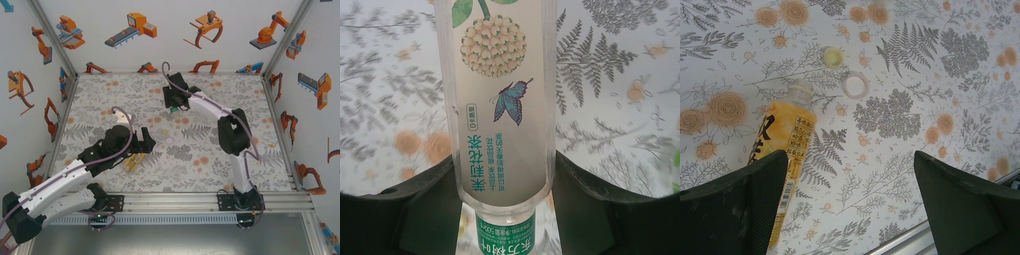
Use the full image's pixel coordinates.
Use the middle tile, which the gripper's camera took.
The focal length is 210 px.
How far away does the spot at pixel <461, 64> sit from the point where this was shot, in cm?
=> 9.1 cm
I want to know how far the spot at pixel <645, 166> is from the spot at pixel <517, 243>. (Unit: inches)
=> 6.5 in
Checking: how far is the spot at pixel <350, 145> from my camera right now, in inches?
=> 9.7 in
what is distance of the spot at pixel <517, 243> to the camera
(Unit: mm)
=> 125 mm
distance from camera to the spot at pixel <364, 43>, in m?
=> 0.228 m
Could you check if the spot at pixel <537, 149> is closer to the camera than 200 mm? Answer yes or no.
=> yes
